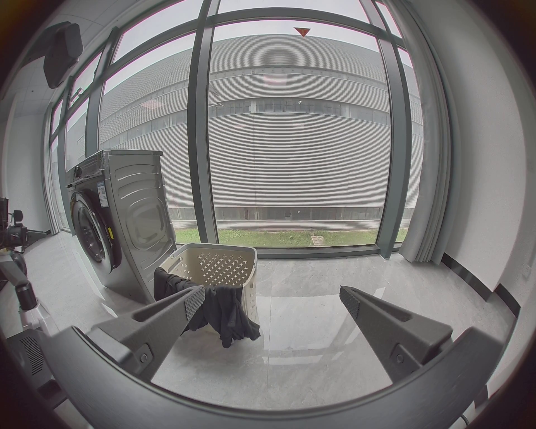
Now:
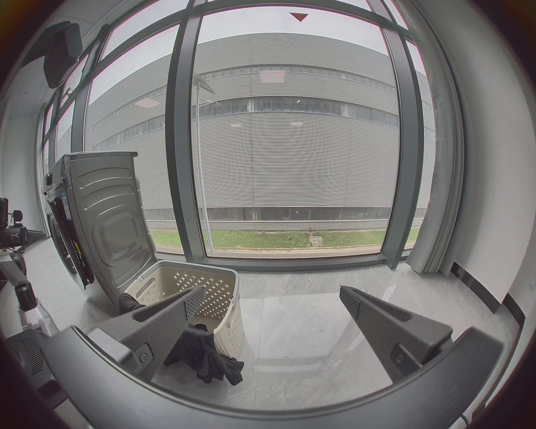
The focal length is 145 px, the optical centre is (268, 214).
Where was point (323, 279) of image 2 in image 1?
[323, 265]
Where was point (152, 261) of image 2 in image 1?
[173, 248]
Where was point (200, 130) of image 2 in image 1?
[217, 134]
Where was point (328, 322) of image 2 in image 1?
[328, 298]
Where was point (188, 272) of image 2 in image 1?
[211, 252]
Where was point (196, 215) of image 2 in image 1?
[212, 211]
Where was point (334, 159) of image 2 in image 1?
[332, 161]
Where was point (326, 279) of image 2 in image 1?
[326, 267]
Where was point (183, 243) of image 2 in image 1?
[201, 232]
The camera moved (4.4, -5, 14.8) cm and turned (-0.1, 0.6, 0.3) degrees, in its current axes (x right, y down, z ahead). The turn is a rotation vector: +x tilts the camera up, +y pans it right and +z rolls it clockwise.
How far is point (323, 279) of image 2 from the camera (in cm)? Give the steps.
Same point in image 1: (323, 265)
Lens distortion: too large to triangulate
Depth by eye ≈ 88.3 cm
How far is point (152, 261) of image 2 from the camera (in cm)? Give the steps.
Same point in image 1: (173, 248)
Lens distortion: too large to triangulate
Depth by eye ≈ 69.5 cm
